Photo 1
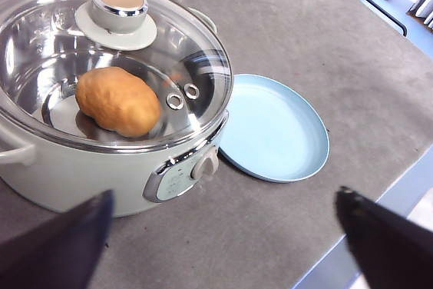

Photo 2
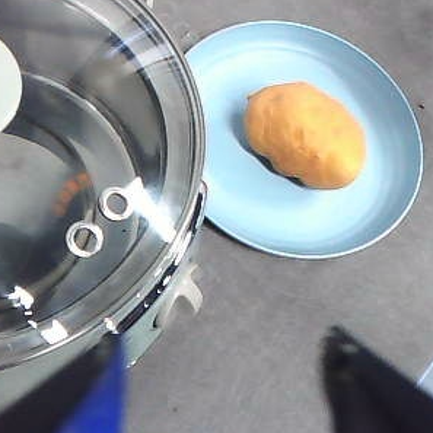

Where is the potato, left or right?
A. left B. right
B.

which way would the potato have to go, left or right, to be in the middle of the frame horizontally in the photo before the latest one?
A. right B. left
A.

